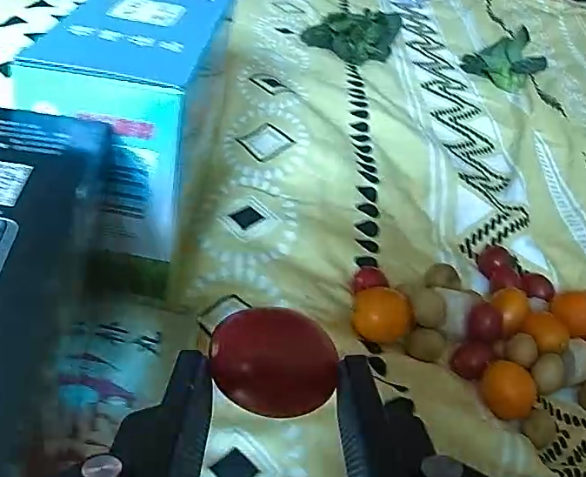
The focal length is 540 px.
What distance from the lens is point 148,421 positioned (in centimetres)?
8.8

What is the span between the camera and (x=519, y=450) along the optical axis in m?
0.26

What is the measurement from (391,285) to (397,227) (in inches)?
2.50

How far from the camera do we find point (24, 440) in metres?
0.10

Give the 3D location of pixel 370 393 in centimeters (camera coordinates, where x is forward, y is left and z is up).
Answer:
(10.1, -1.5, -3.0)

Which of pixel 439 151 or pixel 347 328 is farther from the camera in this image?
pixel 439 151

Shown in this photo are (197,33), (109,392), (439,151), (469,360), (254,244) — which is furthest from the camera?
(439,151)

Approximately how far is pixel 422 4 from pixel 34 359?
3.225 ft

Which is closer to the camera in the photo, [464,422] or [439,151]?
[464,422]

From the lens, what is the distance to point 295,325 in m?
0.12

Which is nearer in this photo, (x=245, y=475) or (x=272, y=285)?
(x=245, y=475)

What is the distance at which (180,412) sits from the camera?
3.56 inches

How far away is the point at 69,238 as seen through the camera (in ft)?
0.51

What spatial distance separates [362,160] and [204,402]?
0.37 metres

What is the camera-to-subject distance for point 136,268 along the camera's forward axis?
0.27 metres

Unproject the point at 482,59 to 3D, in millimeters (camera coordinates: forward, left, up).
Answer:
(703, -273, 255)

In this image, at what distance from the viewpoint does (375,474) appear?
7.9cm

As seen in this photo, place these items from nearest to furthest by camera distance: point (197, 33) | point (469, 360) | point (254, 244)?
point (197, 33), point (469, 360), point (254, 244)

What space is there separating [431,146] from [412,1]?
567 millimetres

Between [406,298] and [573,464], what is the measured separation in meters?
0.15

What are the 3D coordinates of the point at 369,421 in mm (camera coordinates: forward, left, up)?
(92, -14, -33)

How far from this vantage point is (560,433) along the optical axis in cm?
29.3

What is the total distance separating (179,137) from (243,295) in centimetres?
12.7
